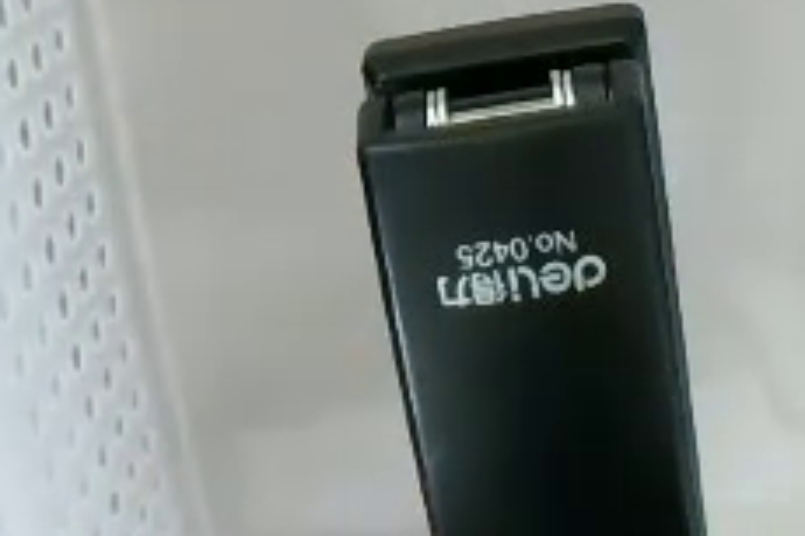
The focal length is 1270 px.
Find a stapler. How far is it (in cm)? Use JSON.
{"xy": [547, 492], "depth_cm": 12.2}
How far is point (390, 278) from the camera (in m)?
0.116
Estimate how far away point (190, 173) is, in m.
0.268
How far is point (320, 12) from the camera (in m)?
0.253
